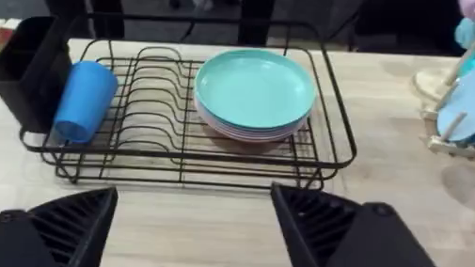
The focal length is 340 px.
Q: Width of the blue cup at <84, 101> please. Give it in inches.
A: 2.4 inches
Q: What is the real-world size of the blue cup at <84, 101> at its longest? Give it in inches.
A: 4.7 inches
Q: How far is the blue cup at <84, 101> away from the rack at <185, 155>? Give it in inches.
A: 6.9 inches
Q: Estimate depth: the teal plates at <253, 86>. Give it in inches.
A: 21.1 inches
